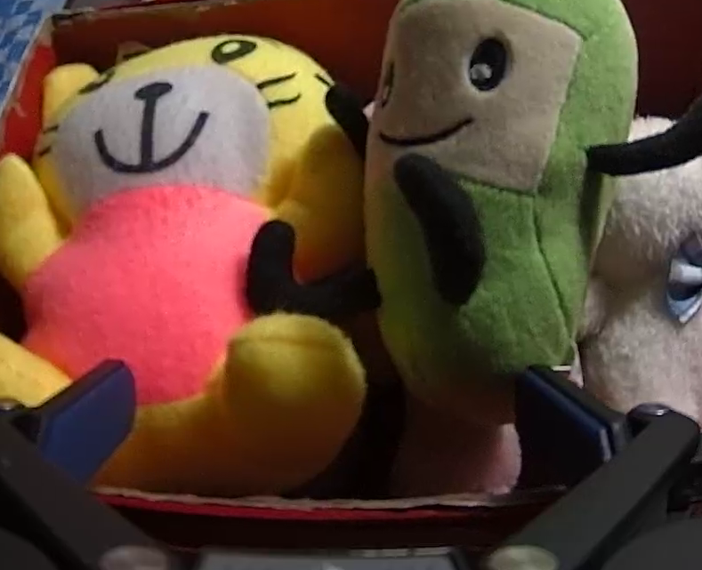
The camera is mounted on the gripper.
distance the surface at <575, 29> to the surface at <359, 36>: 0.119 metres
farther target (the surface at <214, 512>, the surface at <274, 32>): the surface at <274, 32>
the surface at <163, 455> vs the surface at <359, 36> closest: the surface at <163, 455>
the surface at <164, 301> distance to camera: 0.171 metres
the surface at <424, 170> camera depth: 0.128 metres
viewer distance to the surface at <575, 29>: 0.151 metres
the surface at <424, 170> → the surface at <214, 512> length: 0.087 metres
the surface at <164, 301> to the surface at <274, 32> straight line: 0.130 metres
